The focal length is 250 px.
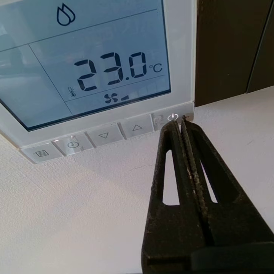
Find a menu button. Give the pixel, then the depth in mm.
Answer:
(41, 153), 117 mm

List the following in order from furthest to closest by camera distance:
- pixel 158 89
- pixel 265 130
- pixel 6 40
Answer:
1. pixel 265 130
2. pixel 158 89
3. pixel 6 40

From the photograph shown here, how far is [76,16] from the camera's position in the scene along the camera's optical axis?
0.230ft

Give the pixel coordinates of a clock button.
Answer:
(73, 144)

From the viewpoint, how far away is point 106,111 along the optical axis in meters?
0.10

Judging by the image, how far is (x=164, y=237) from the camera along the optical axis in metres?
0.07

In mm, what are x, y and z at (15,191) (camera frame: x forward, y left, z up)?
(183, 89, -40)

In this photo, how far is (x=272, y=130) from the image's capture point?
190 mm

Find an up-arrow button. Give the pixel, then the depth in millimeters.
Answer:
[137,128], 115 millimeters

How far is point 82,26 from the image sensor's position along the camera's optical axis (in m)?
0.07

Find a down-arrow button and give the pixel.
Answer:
[103,136]

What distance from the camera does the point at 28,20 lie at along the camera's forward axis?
0.07m

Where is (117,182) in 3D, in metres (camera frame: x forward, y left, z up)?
(0.199, 0.016, -0.037)

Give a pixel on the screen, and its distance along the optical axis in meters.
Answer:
(61, 64), 0.081 meters

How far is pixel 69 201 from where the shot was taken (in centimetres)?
21.1

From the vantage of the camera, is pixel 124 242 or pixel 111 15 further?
pixel 124 242

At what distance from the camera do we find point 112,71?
86mm

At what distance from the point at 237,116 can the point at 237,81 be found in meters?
0.06

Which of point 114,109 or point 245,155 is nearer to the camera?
point 114,109

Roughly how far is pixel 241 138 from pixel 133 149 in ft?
0.29

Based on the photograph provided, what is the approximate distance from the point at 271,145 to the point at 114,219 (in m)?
0.17

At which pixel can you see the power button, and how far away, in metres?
(173, 117), 0.114 metres

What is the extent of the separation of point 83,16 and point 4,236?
0.24 m
